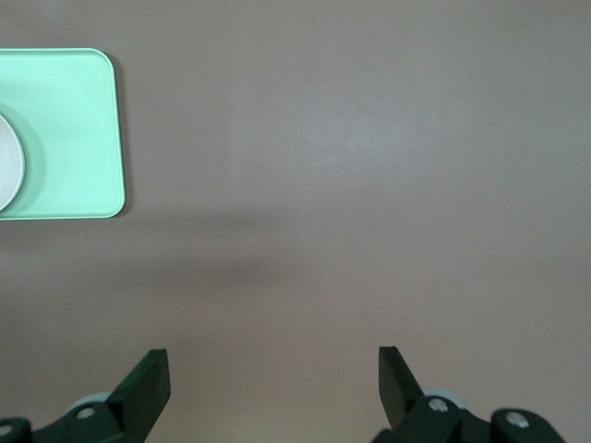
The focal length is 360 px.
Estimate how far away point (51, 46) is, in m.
0.556
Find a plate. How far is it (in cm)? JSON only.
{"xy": [11, 151], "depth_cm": 57.6}
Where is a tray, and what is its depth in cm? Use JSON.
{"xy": [58, 92], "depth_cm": 56.5}
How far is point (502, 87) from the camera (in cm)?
57.3
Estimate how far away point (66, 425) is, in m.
0.099
